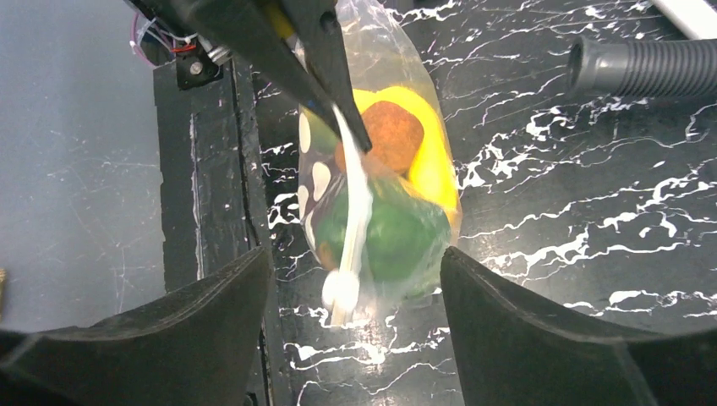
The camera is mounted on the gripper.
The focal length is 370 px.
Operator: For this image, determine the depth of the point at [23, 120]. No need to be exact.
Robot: about 60 centimeters
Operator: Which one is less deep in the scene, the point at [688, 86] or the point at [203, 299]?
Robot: the point at [203, 299]
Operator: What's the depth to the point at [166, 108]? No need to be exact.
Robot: about 52 centimeters
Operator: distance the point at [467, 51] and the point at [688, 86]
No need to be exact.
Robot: about 21 centimeters
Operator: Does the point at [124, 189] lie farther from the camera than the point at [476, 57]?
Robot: yes
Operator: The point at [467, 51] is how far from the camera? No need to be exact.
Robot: about 43 centimeters
